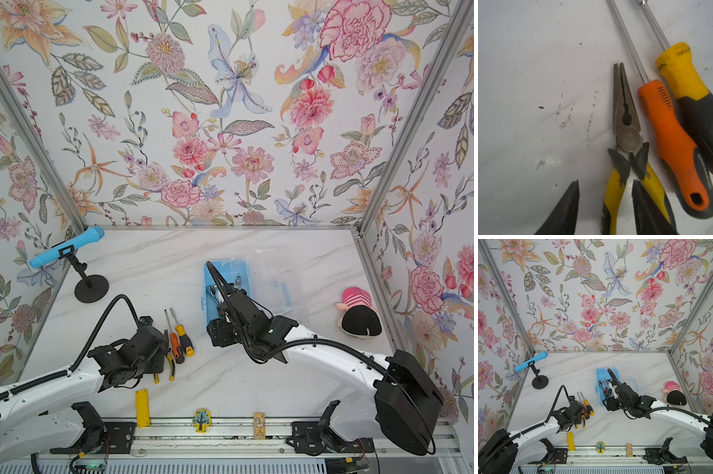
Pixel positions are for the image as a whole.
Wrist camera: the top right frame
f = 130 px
From the camera's point of view, which is nearer: point (588, 117) or the orange screwdriver @ (672, 138)? Answer in JSON. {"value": "orange screwdriver @ (672, 138)"}
Please determine whether point (672, 96) is closer to the camera than point (570, 201). Answer in JSON. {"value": false}
Depth reading at point (583, 208)? (Unit: inches) Answer in JSON. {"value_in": 4.5}
how far the yellow screwdriver @ (705, 113) from the orange screwdriver @ (672, 138)
(Unit: inches) Answer in JSON. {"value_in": 1.1}
depth of the yellow screwdriver @ (705, 113)
(Unit: inches) Answer in JSON. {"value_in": 3.5}
